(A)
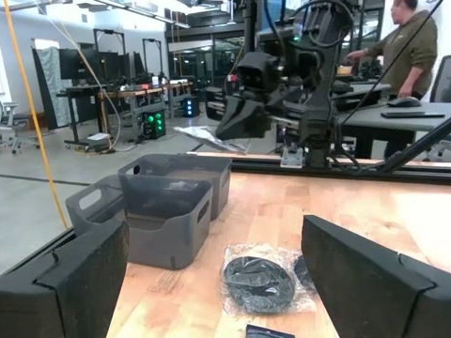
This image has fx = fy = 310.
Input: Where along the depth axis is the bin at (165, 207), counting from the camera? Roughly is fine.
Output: The camera is 527 mm from the bin at (165, 207).
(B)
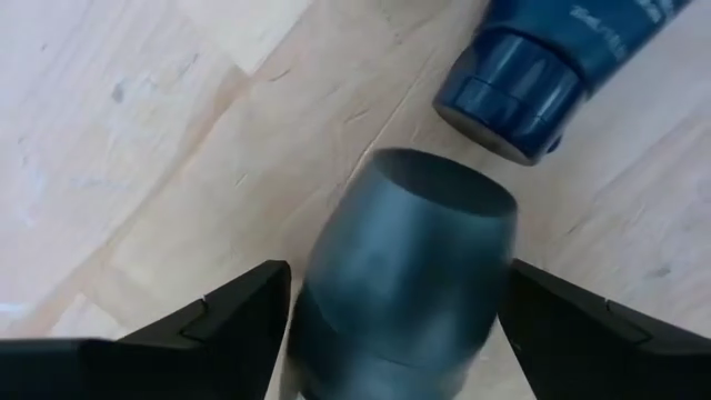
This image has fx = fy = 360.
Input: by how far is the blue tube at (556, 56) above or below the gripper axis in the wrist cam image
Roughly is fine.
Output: Go 59 mm up.
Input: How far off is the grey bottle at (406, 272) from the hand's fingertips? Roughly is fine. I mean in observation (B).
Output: I estimate 34 mm.
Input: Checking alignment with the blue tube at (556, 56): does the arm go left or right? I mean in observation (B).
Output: For the blue tube at (556, 56), it's right.
